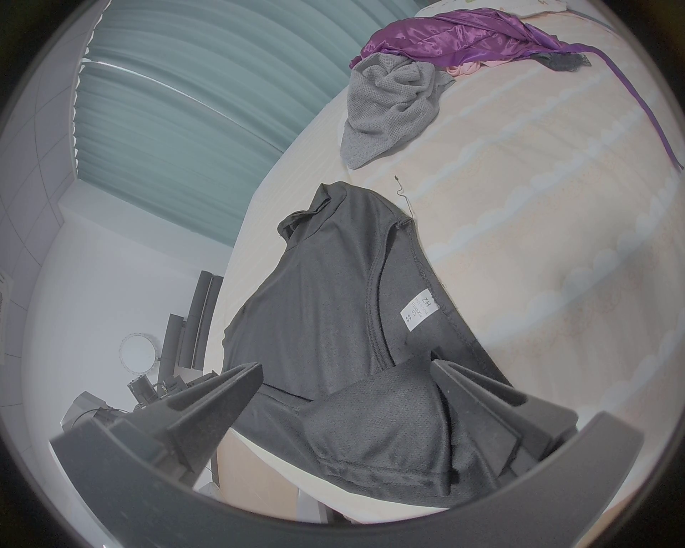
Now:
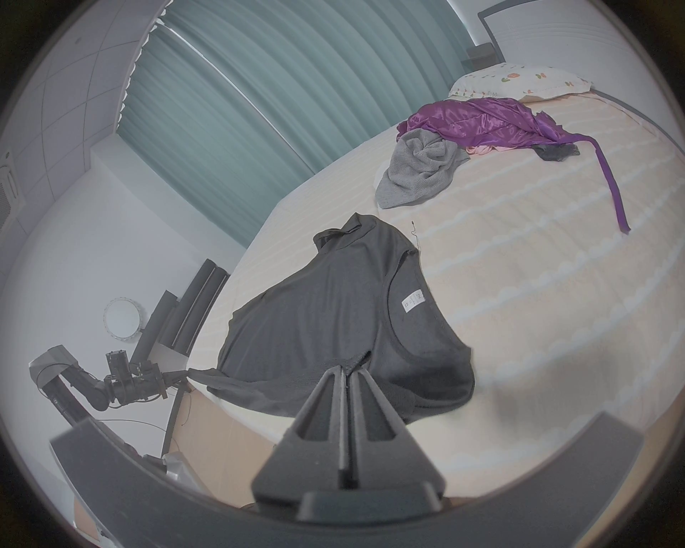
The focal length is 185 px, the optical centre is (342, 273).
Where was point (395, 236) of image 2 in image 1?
[375, 205]
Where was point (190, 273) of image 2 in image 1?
[190, 290]
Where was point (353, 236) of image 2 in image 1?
[322, 216]
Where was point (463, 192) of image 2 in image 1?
[460, 120]
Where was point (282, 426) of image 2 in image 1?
[285, 469]
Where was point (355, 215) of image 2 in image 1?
[322, 187]
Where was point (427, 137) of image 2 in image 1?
[390, 61]
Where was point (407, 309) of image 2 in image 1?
[410, 326]
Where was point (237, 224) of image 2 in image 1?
[222, 227]
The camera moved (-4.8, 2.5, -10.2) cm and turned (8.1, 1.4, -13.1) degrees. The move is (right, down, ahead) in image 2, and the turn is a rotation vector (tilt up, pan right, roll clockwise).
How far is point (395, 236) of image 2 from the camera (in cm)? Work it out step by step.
Match in image 1: (375, 205)
Lens distortion: small
Corrected for the turn = (375, 205) rotated by (-8.1, -1.4, 13.1) degrees = (380, 242)
Shift in x = 380 - 395 = -15 px
Pixels from centre = 380 - 342 = 38 px
Depth = (focal length * move right - pixels from centre * move ahead) / shift = (185 * (-4.8) - 38 * (-10.2)) / (-15) = (-888 - (-387.6)) / (-15) = -500.4 / (-15) = 33.4 cm
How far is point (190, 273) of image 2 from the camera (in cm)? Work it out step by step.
Match in image 1: (190, 290)
Lens distortion: too large to triangulate
Depth: about 192.8 cm
